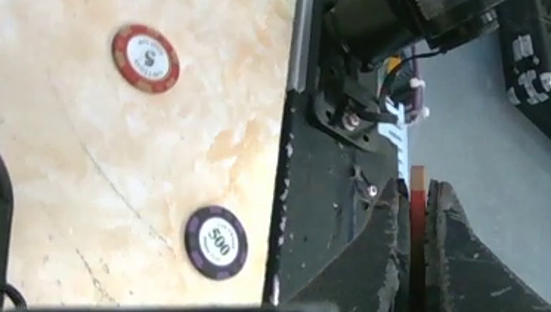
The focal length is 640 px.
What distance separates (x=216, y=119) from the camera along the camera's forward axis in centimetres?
39.5

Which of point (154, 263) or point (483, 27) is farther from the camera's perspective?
point (483, 27)

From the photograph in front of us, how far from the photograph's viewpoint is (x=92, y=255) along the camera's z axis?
31.3 centimetres

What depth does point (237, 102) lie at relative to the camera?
41.2 centimetres

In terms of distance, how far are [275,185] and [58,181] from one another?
0.139 m

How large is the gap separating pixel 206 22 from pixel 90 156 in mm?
127

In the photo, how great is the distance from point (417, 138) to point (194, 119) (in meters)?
0.235

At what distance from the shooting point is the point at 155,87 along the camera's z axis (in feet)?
1.203

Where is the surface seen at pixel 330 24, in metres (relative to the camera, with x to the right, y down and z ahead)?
(0.042, -0.101, 0.489)

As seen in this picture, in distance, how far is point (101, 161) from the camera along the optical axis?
1.089ft

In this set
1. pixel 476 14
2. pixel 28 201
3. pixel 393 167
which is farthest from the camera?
pixel 393 167

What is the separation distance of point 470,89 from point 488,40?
12.5 centimetres

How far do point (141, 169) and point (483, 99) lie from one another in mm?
446

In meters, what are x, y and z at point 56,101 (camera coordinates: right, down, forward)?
(-0.099, -0.026, 0.326)

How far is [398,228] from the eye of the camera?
0.371 feet

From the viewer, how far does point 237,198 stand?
1.264 ft

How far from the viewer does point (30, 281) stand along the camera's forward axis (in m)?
0.291

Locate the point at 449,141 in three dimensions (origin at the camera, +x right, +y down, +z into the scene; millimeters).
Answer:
(164, -13, 587)

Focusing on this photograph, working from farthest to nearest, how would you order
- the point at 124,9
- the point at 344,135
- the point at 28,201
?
the point at 344,135 > the point at 124,9 > the point at 28,201

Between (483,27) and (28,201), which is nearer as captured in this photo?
(28,201)

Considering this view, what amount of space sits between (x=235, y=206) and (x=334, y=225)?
8.1 centimetres

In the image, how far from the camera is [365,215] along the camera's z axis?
0.454 meters

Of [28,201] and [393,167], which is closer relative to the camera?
[28,201]
